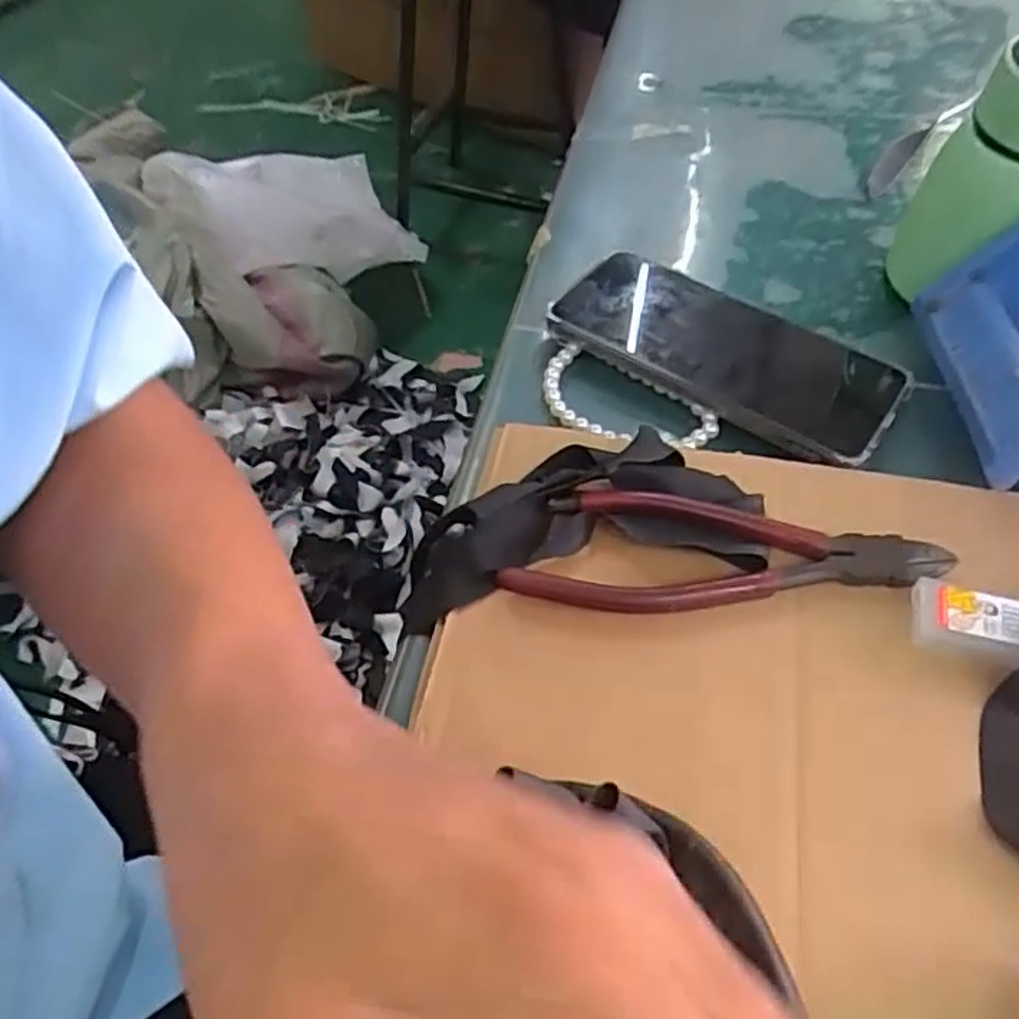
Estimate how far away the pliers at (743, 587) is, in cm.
30.6
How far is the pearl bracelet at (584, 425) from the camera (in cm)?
37.6
